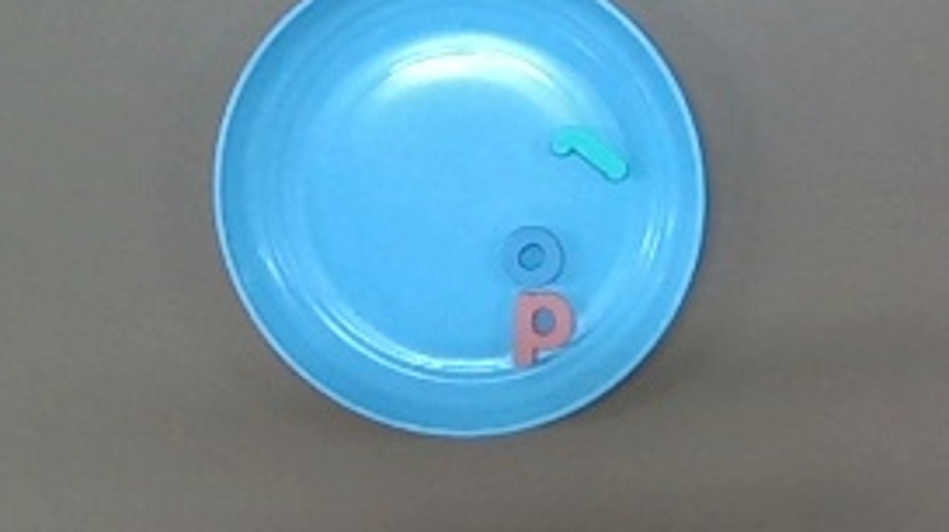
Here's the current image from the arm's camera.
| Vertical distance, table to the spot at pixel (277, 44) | 0.02 m |
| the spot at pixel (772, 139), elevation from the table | 0.00 m |
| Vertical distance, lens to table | 0.57 m |
